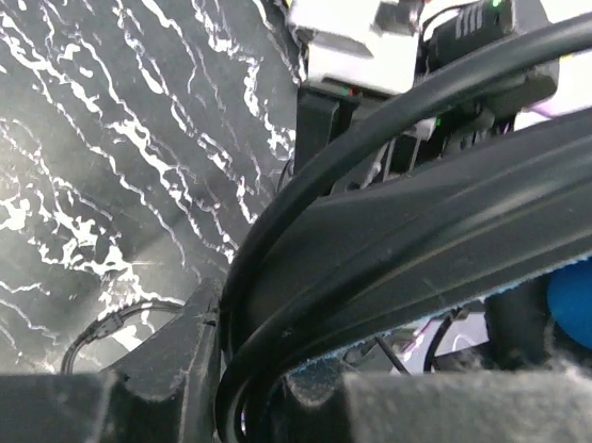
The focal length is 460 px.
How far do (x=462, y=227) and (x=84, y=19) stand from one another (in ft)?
1.38

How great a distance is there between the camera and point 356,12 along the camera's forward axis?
218 mm

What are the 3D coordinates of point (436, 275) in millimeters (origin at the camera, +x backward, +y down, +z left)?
(-78, 9, -23)

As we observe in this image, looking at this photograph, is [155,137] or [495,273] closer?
[495,273]

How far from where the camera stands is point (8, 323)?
1.020 ft

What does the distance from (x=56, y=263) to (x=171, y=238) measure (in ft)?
0.35

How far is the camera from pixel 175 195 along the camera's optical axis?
1.416 ft

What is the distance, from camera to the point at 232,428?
9.7 centimetres

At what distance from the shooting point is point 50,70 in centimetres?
36.1

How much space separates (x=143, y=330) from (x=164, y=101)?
0.712 feet

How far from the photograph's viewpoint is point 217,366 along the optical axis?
0.10 m

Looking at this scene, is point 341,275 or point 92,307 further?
point 92,307

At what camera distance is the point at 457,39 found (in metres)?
0.29

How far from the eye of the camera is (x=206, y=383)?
0.08m

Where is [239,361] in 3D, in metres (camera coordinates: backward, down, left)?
(-0.091, 0.028, 0.011)

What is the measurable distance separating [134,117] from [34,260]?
157mm

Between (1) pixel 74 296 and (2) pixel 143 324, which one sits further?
(2) pixel 143 324
